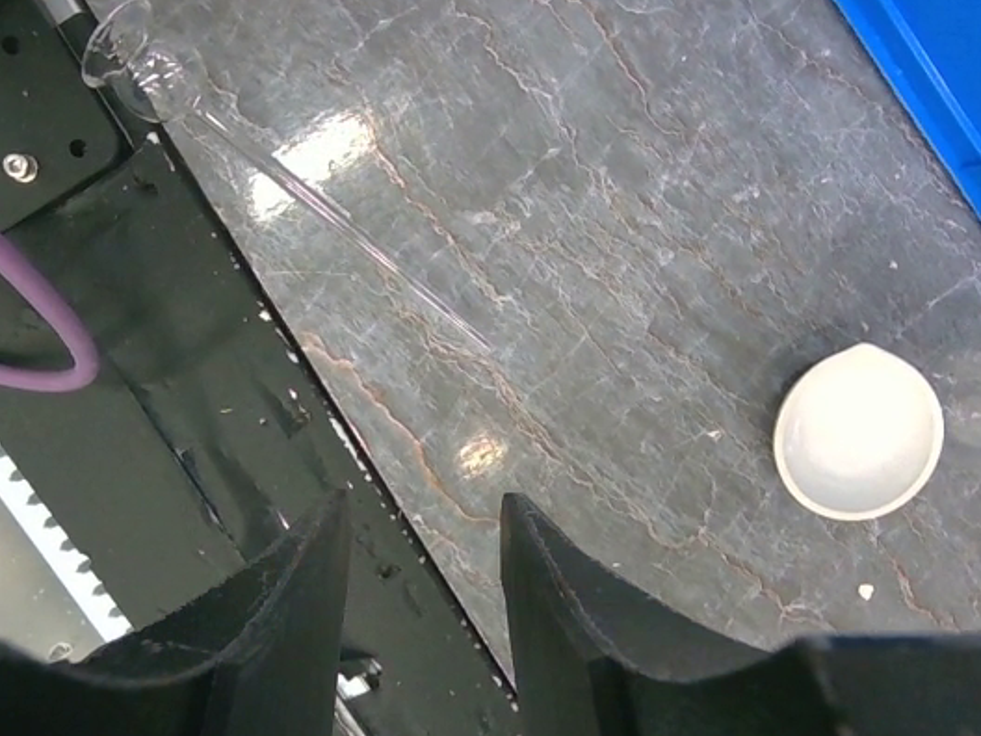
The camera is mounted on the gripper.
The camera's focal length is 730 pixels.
[request] Hey, the gripper's getting a bit close to the glossy blue plastic divided tray at pixel (944, 26) — which way should it scoot sideways to back off?
[reply] Left
[request] On the screen, to get to the tiny white cup, which vertical direction does the glossy blue plastic divided tray at pixel (944, 26) need to take?
[reply] Down
[request] Answer right or left: which side of the tiny white cup is the gripper on in the image?
[reply] Left
